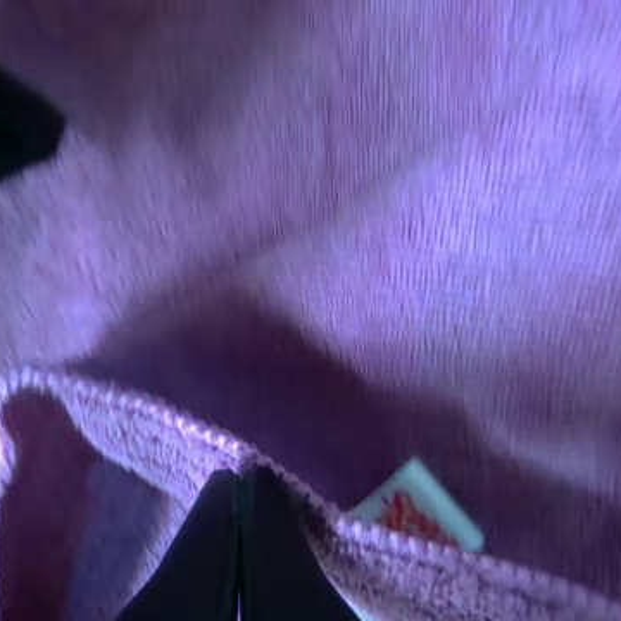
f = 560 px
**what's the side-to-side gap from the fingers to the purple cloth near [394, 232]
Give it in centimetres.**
right 3.3

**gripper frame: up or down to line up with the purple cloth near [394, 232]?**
up

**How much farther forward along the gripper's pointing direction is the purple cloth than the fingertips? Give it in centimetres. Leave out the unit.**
4.5

